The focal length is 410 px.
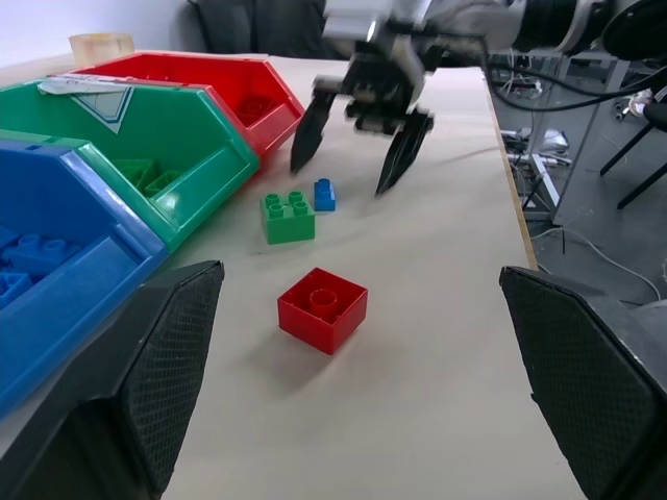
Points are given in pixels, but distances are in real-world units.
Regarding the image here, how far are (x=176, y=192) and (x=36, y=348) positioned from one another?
0.372 feet

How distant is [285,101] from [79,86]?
17.0 cm

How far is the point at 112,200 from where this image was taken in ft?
0.654

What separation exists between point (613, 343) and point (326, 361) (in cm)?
14.5

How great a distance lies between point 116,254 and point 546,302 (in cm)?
17.9

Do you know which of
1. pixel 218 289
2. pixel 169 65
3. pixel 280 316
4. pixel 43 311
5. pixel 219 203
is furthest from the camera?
pixel 169 65

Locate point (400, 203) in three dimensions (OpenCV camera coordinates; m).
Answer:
(0.052, -0.037, 0.318)

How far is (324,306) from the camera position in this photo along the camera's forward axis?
0.190m

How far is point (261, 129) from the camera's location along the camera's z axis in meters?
0.333

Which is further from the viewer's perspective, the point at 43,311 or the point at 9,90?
the point at 9,90

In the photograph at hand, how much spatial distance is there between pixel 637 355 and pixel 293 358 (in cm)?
15.6

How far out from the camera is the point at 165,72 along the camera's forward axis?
0.416 m

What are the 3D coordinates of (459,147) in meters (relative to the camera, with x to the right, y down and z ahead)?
(0.128, -0.106, 0.417)

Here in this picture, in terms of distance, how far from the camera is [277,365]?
0.194 meters

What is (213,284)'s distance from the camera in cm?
9.4

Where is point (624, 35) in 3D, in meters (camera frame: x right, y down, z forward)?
(0.223, -0.165, 0.309)

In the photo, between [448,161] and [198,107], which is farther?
[448,161]

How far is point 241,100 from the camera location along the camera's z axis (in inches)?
16.09

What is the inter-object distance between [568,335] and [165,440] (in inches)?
2.87

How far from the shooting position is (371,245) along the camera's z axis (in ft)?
0.902

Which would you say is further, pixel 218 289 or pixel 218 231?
pixel 218 231

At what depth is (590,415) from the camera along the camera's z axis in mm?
68

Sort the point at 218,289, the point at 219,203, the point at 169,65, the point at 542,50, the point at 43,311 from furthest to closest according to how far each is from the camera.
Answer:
the point at 169,65, the point at 542,50, the point at 219,203, the point at 43,311, the point at 218,289
